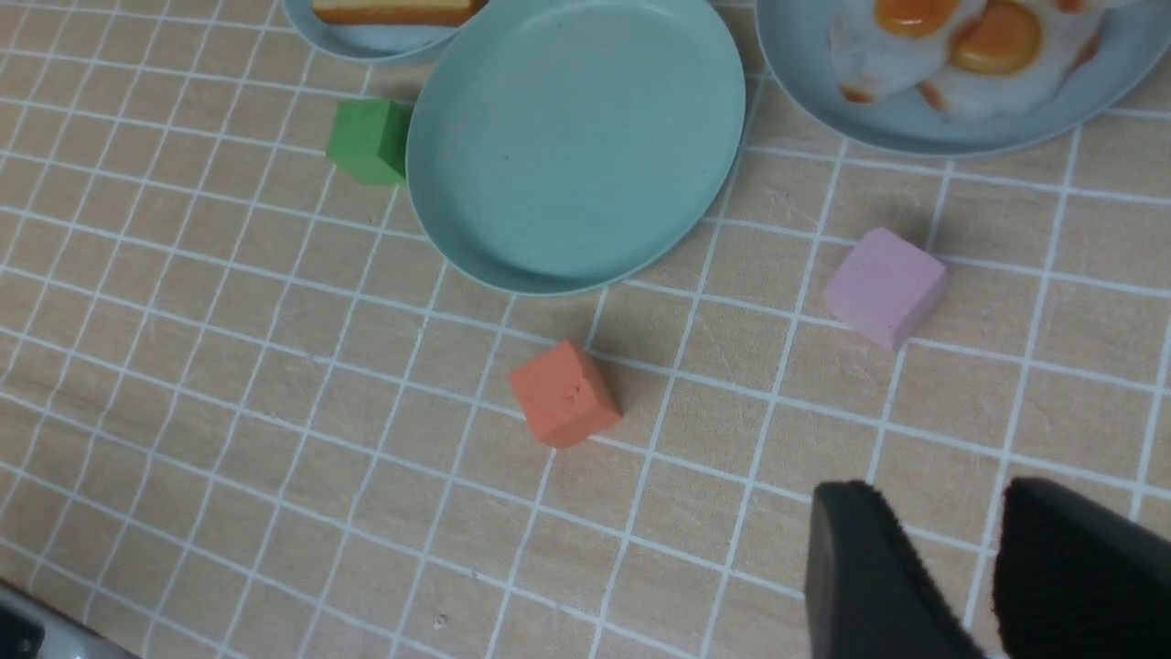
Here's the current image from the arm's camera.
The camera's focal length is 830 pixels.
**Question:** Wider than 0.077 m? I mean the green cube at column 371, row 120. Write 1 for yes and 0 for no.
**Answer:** 0

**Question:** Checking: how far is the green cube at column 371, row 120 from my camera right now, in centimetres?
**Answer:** ~45.6 cm

